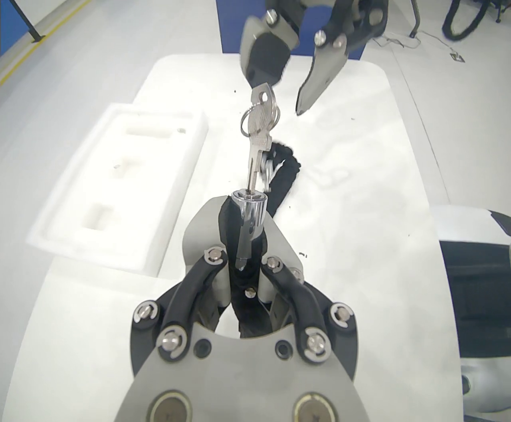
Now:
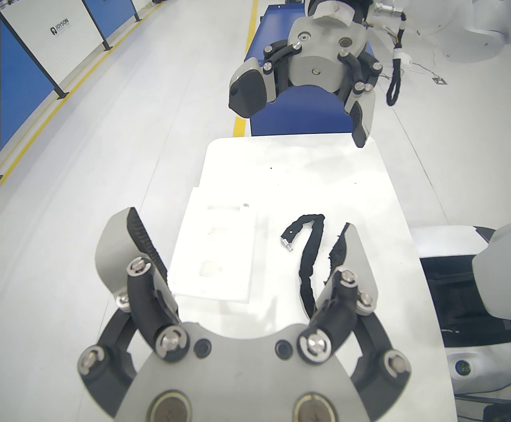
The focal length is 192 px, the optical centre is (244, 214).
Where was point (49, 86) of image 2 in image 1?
[24, 28]
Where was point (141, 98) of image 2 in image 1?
[119, 41]
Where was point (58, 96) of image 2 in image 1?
[33, 40]
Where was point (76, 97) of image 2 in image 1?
[53, 40]
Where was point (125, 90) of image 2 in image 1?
[103, 33]
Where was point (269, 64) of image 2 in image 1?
moved
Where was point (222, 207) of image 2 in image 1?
[147, 132]
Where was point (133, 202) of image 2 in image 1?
hidden
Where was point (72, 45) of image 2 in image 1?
out of view
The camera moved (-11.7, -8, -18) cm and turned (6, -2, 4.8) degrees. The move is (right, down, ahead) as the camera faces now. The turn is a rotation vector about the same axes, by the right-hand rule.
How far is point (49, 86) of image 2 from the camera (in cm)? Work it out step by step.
Match in image 1: (24, 28)
Lens distortion: too large to triangulate
Estimated depth ≈ 238.2 cm
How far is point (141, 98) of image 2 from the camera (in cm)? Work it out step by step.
Match in image 1: (119, 41)
Lens distortion: too large to triangulate
Estimated depth ≈ 213.2 cm
